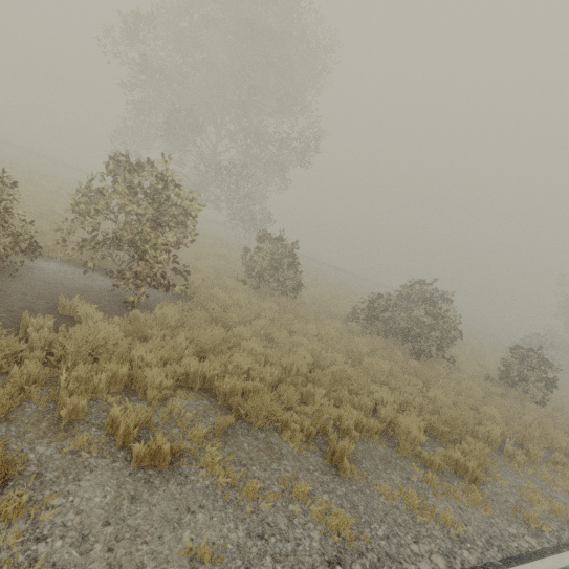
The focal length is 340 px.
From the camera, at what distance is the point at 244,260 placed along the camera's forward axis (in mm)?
15111

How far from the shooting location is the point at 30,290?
7.71 m

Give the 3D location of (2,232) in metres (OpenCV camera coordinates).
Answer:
(-5.79, -1.10, 7.25)

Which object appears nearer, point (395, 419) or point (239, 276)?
point (395, 419)

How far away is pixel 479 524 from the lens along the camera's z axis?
5243 mm

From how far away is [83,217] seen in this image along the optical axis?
848 centimetres

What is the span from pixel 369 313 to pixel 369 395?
7.19 metres

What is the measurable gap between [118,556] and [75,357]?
10.8ft

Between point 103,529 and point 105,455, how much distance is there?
915 millimetres

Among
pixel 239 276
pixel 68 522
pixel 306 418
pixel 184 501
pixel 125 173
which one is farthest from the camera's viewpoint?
pixel 239 276

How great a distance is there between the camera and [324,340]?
36.2 ft

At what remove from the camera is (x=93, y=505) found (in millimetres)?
3413

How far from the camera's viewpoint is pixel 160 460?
13.4 feet

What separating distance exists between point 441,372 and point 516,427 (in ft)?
9.34

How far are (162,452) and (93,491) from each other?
0.72 m

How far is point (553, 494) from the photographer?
7165mm

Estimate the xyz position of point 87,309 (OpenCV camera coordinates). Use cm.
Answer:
(-372, 47, 663)

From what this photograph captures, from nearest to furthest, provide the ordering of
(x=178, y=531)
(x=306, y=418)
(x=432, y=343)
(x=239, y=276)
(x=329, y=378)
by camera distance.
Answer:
(x=178, y=531), (x=306, y=418), (x=329, y=378), (x=432, y=343), (x=239, y=276)

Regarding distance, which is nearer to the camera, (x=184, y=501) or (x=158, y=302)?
(x=184, y=501)

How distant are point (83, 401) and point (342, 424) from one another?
4.14 metres

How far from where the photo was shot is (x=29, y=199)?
14.9m

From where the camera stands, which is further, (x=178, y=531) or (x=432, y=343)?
(x=432, y=343)

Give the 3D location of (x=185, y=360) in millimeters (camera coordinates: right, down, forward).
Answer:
(-1792, 1399, 6352)
